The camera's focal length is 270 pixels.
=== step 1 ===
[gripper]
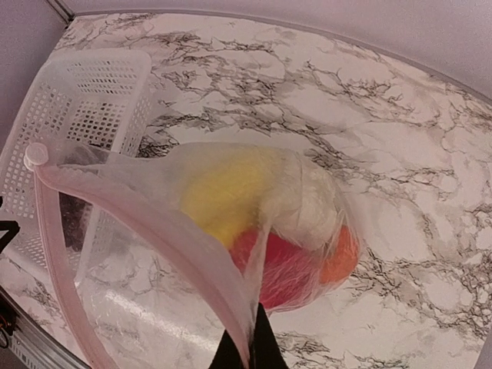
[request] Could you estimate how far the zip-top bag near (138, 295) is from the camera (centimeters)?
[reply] 35.9 cm.
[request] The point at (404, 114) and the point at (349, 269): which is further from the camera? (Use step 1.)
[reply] The point at (404, 114).
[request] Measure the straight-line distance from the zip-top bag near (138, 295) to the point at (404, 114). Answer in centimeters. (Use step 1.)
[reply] 50.6 cm.
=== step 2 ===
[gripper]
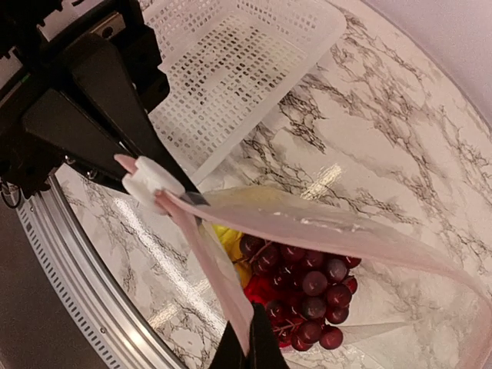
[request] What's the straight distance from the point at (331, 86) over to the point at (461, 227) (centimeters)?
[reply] 33.4 cm.
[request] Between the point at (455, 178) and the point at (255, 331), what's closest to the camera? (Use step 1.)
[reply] The point at (255, 331).
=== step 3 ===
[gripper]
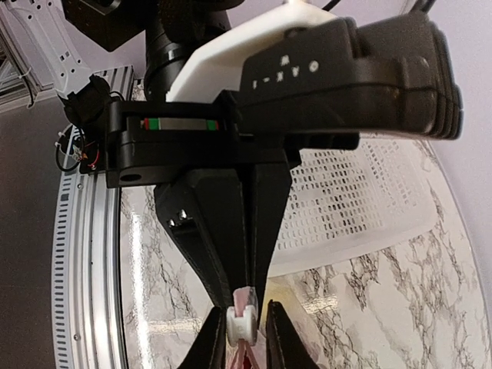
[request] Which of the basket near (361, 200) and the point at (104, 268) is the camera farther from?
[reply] The basket near (361, 200).
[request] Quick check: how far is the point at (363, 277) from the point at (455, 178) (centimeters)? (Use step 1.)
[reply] 22.5 cm.
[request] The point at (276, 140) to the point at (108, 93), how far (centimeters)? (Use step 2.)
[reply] 32.8 cm.
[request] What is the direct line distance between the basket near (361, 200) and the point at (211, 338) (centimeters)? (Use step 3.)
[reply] 45.9 cm.
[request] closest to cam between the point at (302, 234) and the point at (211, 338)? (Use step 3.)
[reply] The point at (211, 338).
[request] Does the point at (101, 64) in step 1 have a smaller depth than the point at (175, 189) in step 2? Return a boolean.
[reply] False
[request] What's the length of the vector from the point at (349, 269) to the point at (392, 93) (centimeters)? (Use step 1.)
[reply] 29.3 cm.
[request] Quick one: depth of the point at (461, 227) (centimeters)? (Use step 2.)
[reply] 33.9 cm.
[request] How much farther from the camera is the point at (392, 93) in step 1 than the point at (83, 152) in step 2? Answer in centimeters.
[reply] 29.2 cm.
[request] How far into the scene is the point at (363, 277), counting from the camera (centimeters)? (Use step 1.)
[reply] 32.4 cm.
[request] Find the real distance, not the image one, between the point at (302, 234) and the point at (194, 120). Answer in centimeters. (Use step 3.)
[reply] 36.9 cm.
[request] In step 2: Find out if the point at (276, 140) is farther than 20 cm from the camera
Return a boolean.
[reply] True
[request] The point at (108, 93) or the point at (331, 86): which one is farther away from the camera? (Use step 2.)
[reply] The point at (331, 86).
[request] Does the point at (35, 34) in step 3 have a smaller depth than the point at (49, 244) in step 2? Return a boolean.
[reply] True
